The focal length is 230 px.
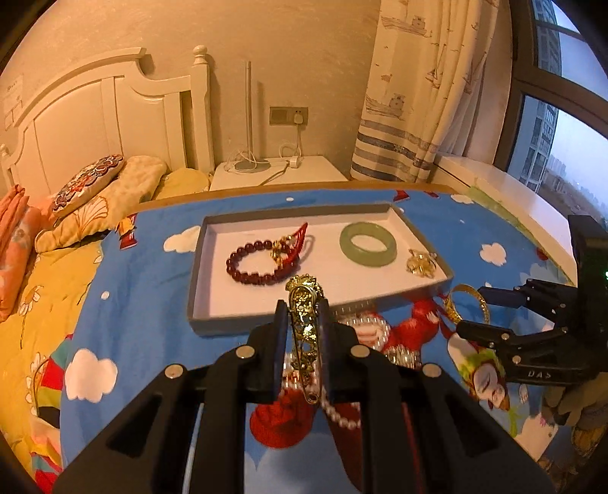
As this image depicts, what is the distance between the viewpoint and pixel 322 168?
0.94 m

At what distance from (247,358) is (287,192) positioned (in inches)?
14.35

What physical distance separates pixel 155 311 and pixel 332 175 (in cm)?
82.0

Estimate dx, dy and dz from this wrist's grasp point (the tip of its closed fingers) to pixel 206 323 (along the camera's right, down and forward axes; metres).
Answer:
(-0.083, 0.029, 0.054)

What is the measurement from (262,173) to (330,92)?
0.51 meters

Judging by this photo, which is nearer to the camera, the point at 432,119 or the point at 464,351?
the point at 464,351

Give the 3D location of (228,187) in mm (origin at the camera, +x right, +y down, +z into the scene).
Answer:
(-266, -224, 786)

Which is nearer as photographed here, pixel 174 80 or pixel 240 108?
pixel 174 80

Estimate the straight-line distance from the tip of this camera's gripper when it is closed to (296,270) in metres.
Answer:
0.14

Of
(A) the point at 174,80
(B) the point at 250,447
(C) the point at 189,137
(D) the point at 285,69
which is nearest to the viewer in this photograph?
(B) the point at 250,447

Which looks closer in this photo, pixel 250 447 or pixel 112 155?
pixel 250 447

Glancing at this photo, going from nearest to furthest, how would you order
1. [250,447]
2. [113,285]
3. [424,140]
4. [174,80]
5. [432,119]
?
[250,447] → [113,285] → [432,119] → [424,140] → [174,80]

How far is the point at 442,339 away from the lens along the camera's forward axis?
0.21 metres

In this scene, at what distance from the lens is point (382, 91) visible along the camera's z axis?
665 millimetres

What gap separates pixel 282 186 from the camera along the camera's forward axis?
1.480ft

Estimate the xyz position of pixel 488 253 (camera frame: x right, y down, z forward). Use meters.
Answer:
(0.335, 0.007, 0.325)

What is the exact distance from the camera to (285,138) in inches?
39.33

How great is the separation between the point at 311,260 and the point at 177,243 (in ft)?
0.62

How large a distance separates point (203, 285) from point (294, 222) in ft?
0.52

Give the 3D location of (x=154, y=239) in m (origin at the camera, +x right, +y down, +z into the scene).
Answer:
(-0.223, -0.016, 0.302)

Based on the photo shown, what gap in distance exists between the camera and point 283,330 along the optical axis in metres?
0.10

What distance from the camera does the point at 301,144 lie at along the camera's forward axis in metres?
1.03

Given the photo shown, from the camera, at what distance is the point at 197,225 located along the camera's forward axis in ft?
1.09

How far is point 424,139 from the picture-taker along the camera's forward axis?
581mm

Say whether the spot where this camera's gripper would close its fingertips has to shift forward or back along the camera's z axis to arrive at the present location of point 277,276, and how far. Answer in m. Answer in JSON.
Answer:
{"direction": "forward", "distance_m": 0.122}

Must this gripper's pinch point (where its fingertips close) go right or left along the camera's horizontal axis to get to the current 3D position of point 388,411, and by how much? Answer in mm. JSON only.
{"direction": "right", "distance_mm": 24}

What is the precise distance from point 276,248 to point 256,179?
2.013 feet
